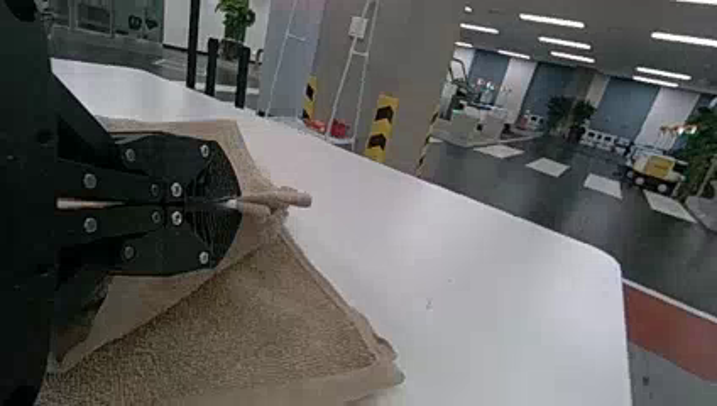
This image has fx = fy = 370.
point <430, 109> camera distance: 114.6 in
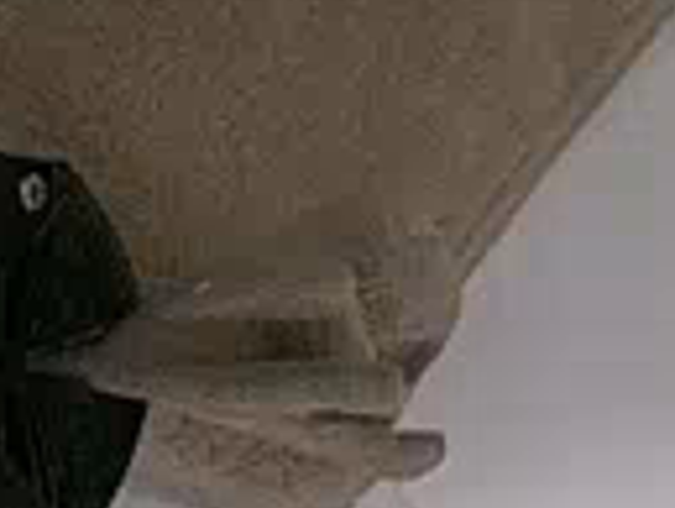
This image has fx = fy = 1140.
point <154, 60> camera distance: 12.0 in
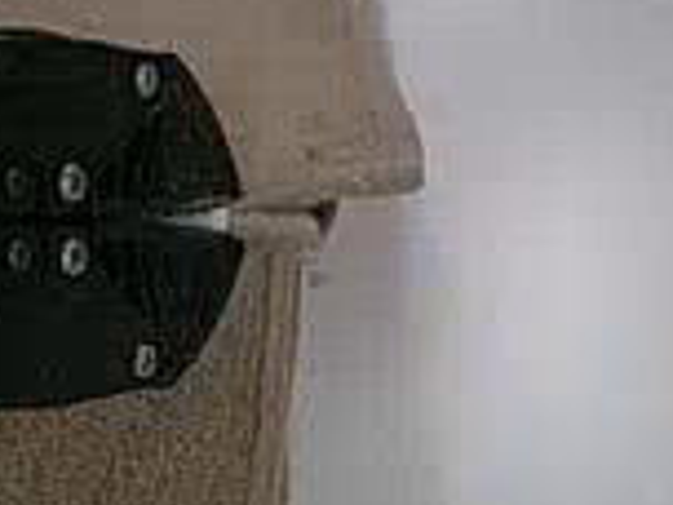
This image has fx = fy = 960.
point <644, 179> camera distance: 17.6 in
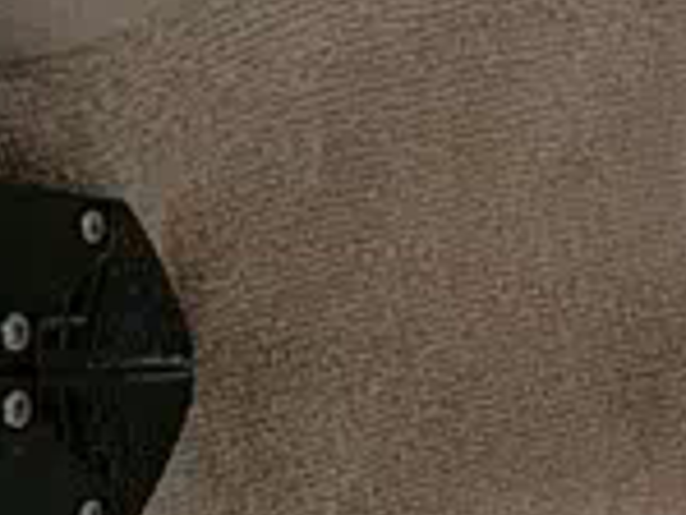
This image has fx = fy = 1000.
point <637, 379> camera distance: 8.9 in
